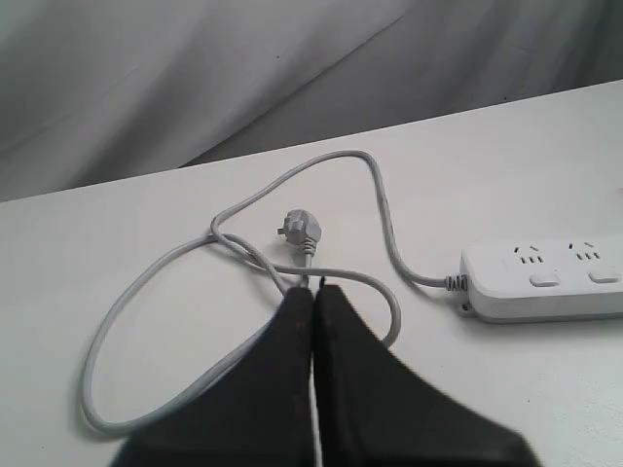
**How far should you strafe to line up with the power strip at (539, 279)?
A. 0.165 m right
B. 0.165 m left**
A.

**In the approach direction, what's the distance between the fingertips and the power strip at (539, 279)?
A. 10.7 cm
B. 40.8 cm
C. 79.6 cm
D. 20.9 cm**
D.

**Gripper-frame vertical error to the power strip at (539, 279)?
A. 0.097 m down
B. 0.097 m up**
A.

